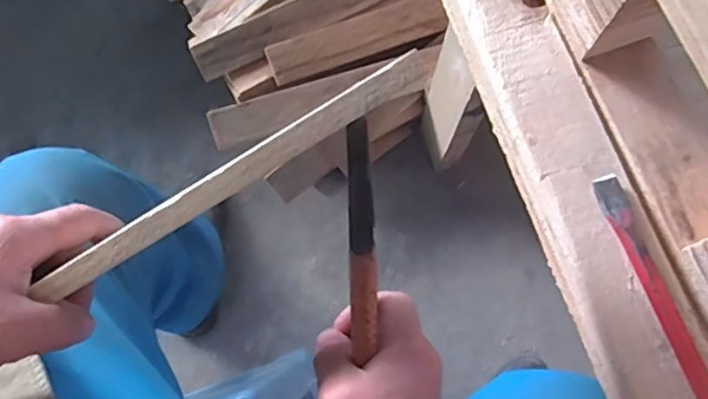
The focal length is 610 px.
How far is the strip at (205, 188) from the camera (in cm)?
30.9
